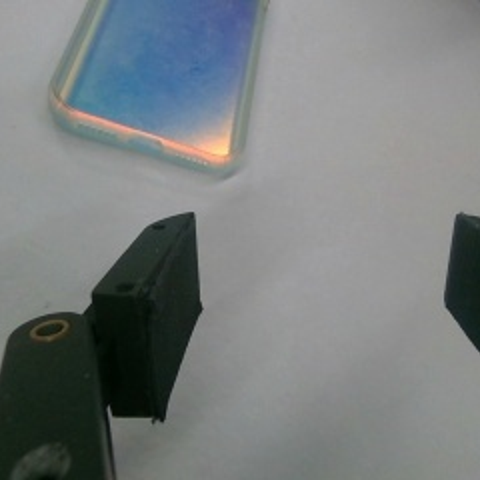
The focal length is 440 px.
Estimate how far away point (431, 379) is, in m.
0.176
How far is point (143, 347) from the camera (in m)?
0.070
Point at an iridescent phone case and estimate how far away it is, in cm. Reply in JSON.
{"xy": [151, 85], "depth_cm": 18.0}
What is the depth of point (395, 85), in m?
0.241
